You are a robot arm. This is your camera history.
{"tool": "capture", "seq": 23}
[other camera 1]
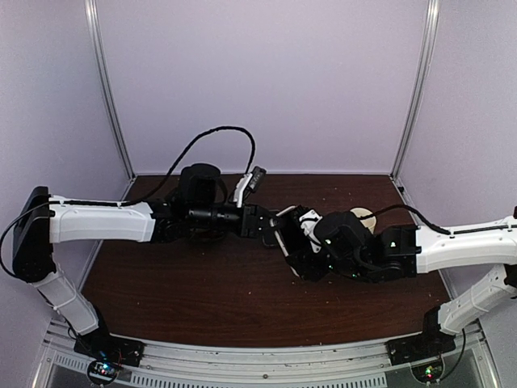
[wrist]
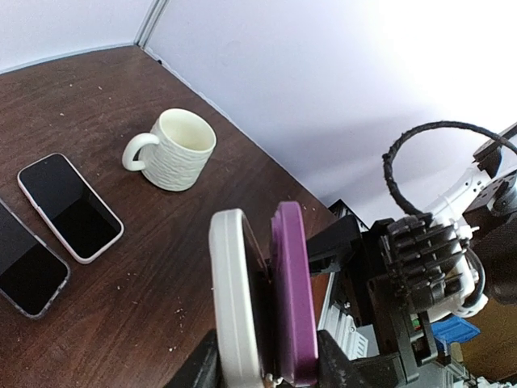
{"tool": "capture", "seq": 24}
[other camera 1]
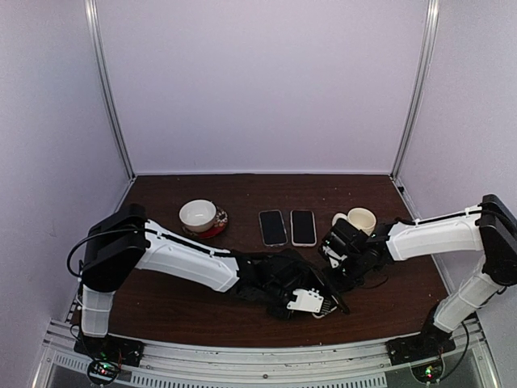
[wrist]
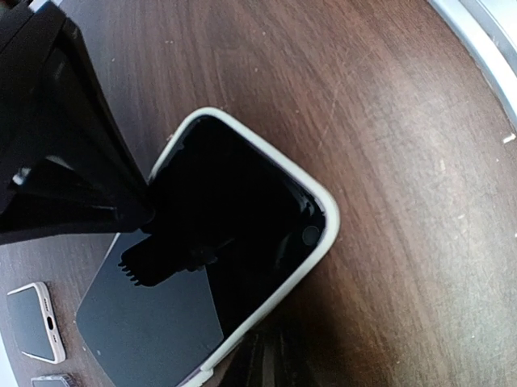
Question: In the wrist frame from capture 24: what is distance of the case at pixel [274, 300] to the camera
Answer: 0.092 metres

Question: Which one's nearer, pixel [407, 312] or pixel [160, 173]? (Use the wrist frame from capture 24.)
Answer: Pixel [407, 312]

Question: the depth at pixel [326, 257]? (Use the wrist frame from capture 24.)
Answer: 0.090 metres

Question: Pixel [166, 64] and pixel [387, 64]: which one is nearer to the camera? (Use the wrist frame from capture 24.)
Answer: Pixel [387, 64]

